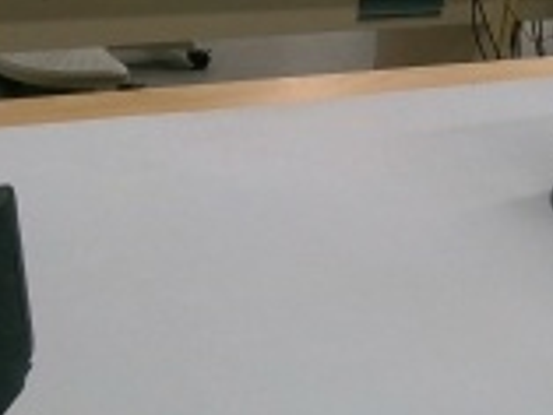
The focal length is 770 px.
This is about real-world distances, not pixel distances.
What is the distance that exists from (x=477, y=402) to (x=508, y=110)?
0.918ft

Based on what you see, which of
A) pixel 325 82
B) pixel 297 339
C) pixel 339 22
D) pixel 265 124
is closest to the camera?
pixel 297 339

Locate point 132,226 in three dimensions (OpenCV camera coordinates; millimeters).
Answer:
(-64, 8, 348)

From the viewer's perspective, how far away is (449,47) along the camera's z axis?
184.2cm

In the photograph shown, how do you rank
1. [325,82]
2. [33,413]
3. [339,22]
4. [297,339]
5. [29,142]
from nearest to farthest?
[33,413] → [297,339] → [29,142] → [325,82] → [339,22]

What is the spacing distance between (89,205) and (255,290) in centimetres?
10.1

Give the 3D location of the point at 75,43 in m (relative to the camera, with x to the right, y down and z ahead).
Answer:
(-0.387, -0.319, 1.484)

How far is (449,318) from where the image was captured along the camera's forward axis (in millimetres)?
298

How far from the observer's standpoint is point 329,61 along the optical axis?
2355 millimetres

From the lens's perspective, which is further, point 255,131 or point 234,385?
point 255,131

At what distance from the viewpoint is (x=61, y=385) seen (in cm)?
26.0

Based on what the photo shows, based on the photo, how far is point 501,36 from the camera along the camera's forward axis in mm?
1769

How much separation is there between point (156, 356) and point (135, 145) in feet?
0.577

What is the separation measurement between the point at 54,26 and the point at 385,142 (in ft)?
3.808

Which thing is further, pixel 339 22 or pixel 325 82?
pixel 339 22

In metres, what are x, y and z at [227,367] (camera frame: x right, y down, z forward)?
(-0.017, 0.055, 0.270)

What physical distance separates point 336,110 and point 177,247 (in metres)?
0.183

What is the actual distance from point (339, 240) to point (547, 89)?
26.7 centimetres

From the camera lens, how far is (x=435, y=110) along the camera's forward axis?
1.595 feet

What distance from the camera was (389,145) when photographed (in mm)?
438

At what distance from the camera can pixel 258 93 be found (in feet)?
1.812

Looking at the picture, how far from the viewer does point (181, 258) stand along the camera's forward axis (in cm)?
32.9
